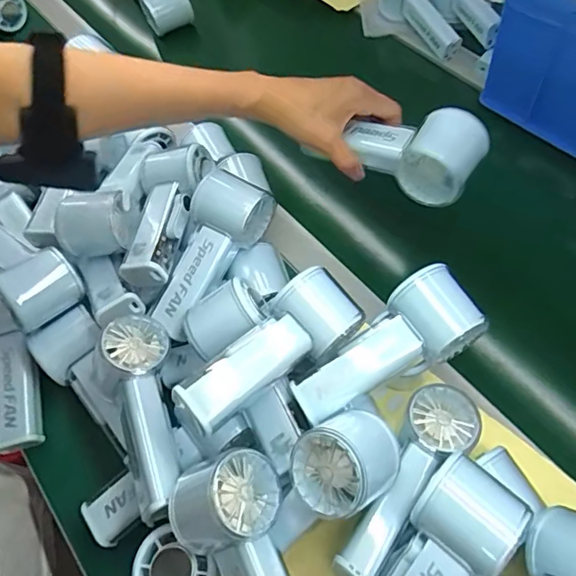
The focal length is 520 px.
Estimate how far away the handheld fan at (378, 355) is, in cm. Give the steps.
Opposite edges: (302, 414), (466, 293)
Actual size ≈ 15.6 cm
Size in the image = √((466 − 302)² + (414 − 293)²) = 204 px
Distance = focal length × actual size / size in the image = 520 × 15.6 / 204 = 39.8 cm
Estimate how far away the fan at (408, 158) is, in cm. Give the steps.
Opposite edges: (345, 140), (490, 140)
Actual size ≈ 11.6 cm
Size in the image = 490 − 345 = 145 px
Distance = focal length × actual size / size in the image = 520 × 11.6 / 145 = 41.6 cm
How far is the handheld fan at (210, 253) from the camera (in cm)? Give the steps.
Opposite edges: (249, 182), (171, 339)
Actual size ≈ 16.1 cm
Size in the image = √((249 − 171)² + (339 − 182)²) = 175 px
Distance = focal length × actual size / size in the image = 520 × 16.1 / 175 = 47.8 cm
